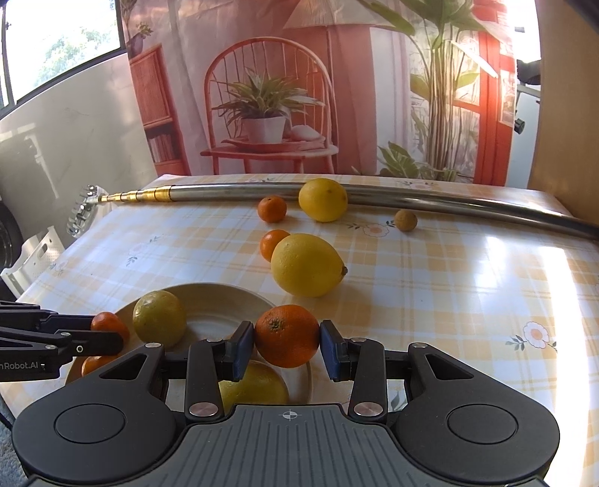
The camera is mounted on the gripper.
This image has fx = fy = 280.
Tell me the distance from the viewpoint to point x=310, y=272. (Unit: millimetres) 224 mm
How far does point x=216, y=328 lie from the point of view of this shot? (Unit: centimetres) 22.8 cm
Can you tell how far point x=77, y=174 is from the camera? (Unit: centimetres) 103.4 cm
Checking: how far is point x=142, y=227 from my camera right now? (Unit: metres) 0.416 m
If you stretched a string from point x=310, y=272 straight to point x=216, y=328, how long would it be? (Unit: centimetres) 9.1 cm
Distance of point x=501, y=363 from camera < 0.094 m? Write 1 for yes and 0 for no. 0
